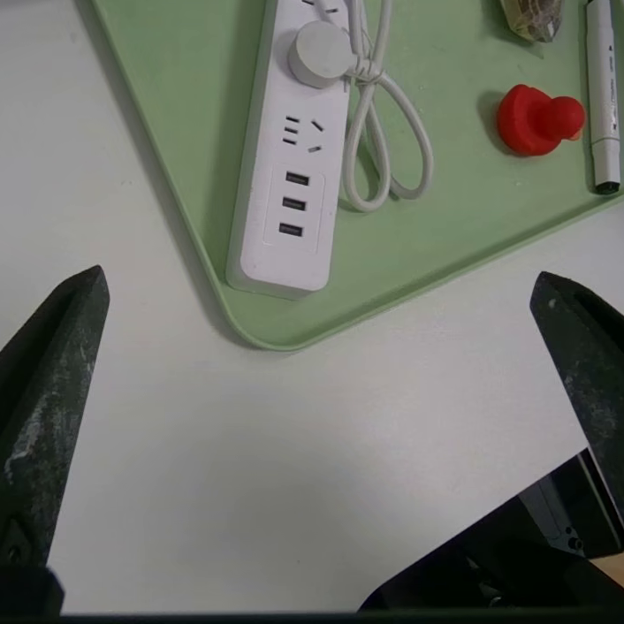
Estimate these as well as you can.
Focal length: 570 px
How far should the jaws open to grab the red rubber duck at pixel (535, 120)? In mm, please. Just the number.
51

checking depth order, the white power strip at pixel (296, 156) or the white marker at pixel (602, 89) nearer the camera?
white power strip

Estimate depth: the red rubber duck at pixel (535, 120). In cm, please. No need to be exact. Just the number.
36

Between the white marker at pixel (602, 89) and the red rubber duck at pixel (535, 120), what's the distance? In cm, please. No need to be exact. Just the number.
9

